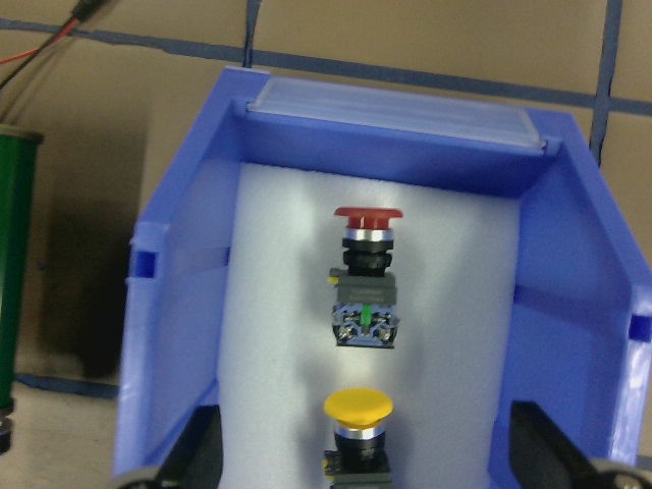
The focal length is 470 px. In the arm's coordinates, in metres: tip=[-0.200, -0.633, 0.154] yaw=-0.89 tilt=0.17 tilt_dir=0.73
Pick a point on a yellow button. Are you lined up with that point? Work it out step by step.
Yellow button: at (357, 408)
Where the gripper would land: (350, 350)
Error right in the picture ≈ 0.002 m
Error up in the picture ≈ -0.028 m
Picture right, in the arm's axes = (cos(yaw), sin(yaw)) = (cos(-0.89), sin(-0.89)) = (0.629, -0.777)
Picture up, in the arm's axes = (-sin(yaw), cos(yaw)) = (0.777, 0.629)
Move = error right × picture right + error up × picture up = 0.002 × (0.629, -0.777) + (-0.028) × (0.777, 0.629) = (-0.020, -0.019) m
Target = tip + move = (-0.200, -0.633) + (-0.020, -0.019) = (-0.220, -0.652) m
Length of the move = √((-0.020)² + (-0.019)²) = 0.028 m
Lined up (within 0.02 m)? 0.028 ≥ 0.02, so no
